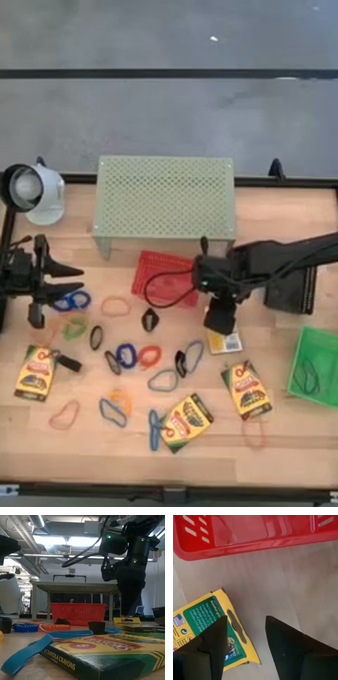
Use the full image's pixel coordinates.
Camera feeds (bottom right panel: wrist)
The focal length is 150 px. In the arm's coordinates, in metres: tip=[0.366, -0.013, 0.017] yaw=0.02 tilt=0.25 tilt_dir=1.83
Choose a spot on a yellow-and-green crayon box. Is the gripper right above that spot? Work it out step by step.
Yellow-and-green crayon box: pixel (188, 629)
Where the gripper would land: (247, 612)
Gap right in the image ≈ -0.053 m
Gap up in the image ≈ -0.014 m
Image right, in the arm's axes = (cos(yaw), sin(yaw)) = (cos(0.02), sin(0.02)) = (1.000, 0.020)
Image up, in the arm's axes = (-sin(yaw), cos(yaw)) = (-0.020, 1.000)
Move = gap right × image right + gap up × image up = -0.053 × (1.000, 0.020) + (-0.014) × (-0.020, 1.000) = (-0.053, -0.015) m
Target = tip + move = (0.366, -0.013) + (-0.053, -0.015) = (0.313, -0.028) m
Length of the move = √((-0.053)² + (-0.015)²) = 0.055 m
Lined up (within 0.02 m)? 0.055 ≥ 0.02, so no
